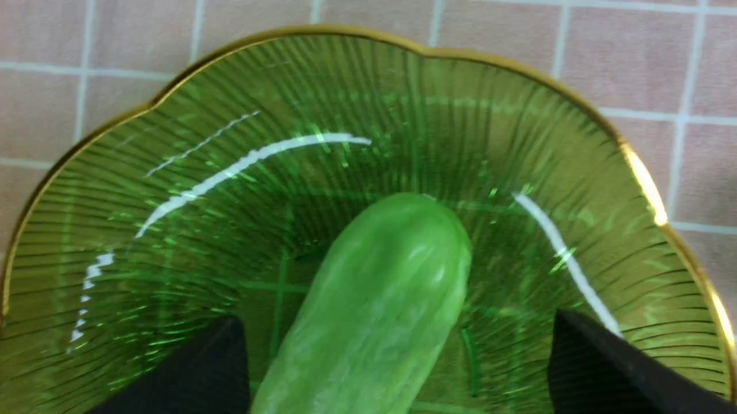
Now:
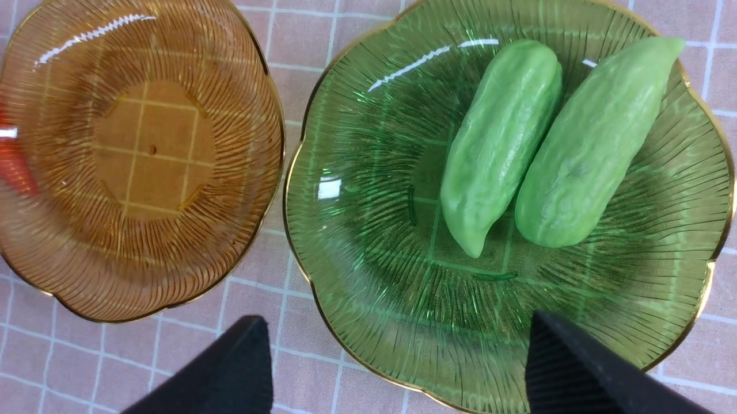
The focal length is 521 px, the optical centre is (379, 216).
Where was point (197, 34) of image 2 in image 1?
out of view
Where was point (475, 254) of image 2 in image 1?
out of view
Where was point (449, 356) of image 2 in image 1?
out of view
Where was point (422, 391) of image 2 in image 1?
out of view
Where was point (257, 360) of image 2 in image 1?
on the gripper
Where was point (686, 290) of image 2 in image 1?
out of view
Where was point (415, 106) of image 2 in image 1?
[220, 231]
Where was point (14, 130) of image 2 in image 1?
out of view
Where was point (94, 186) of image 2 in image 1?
out of view
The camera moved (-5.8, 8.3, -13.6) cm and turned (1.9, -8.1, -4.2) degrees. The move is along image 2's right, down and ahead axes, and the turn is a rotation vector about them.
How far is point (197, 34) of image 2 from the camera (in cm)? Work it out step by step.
In image 1: out of view, so can't triangulate
Depth by eye ~ 38.0 cm
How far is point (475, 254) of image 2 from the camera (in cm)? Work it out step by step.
In image 1: out of view, so can't triangulate
Depth by eye ~ 32.4 cm
